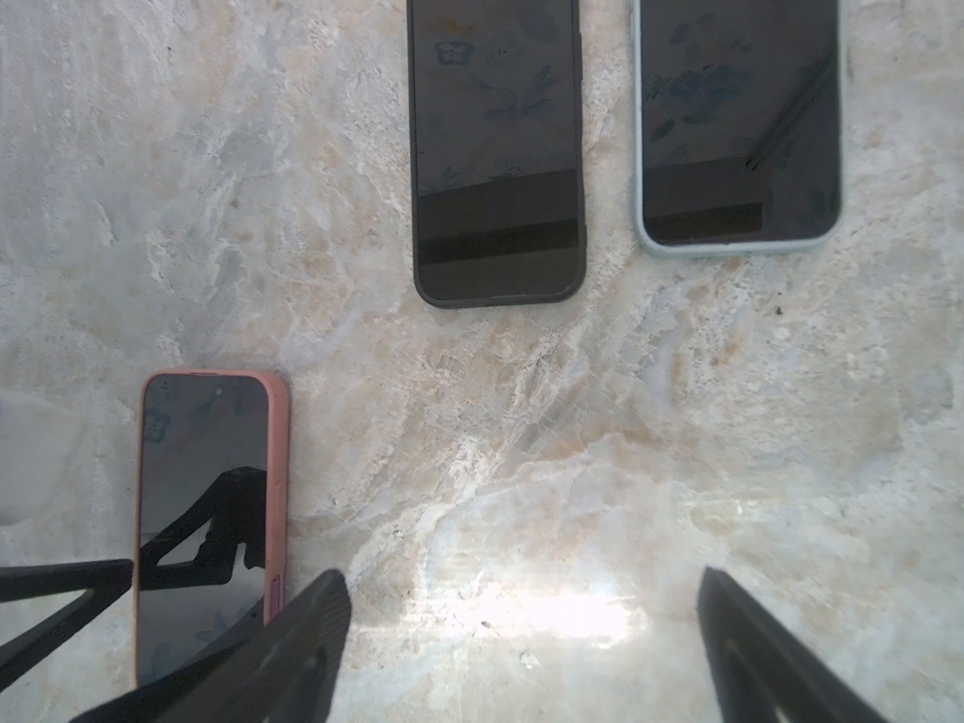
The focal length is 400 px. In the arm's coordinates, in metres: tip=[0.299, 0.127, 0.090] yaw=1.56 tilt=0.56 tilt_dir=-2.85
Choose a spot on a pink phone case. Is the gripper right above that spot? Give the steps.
Pink phone case: at (275, 387)
Spot straight below the gripper: (553, 503)
Offset right in the image ~ -0.128 m
Offset up in the image ~ 0.046 m
Image right, in the arm's axes = (cos(yaw), sin(yaw)) = (cos(1.56), sin(1.56)) = (0.011, 1.000)
Image up, in the arm's axes = (-sin(yaw), cos(yaw)) = (-1.000, 0.011)
Move = offset right * image right + offset up * image up = -0.128 * (0.011, 1.000) + 0.046 * (-1.000, 0.011) = (-0.047, -0.127) m
Target = tip + move = (0.299, 0.127) + (-0.047, -0.127) = (0.252, 0.000) m
Distance to move = sqrt((-0.047)**2 + (-0.127)**2) = 0.135 m
Lined up (within 0.02 m)? 0.135 >= 0.02, so no
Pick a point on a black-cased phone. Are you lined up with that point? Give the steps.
Black-cased phone: at (496, 53)
Spot straight below the gripper: (553, 503)
Offset right in the image ~ -0.020 m
Offset up in the image ~ 0.175 m
Image right, in the arm's axes = (cos(yaw), sin(yaw)) = (cos(1.56), sin(1.56)) = (0.011, 1.000)
Image up, in the arm's axes = (-sin(yaw), cos(yaw)) = (-1.000, 0.011)
Move = offset right * image right + offset up * image up = -0.020 * (0.011, 1.000) + 0.175 * (-1.000, 0.011) = (-0.175, -0.018) m
Target = tip + move = (0.299, 0.127) + (-0.175, -0.018) = (0.124, 0.109) m
Distance to move = sqrt((-0.175)**2 + (-0.018)**2) = 0.176 m
Lined up (within 0.02 m)? 0.176 >= 0.02, so no
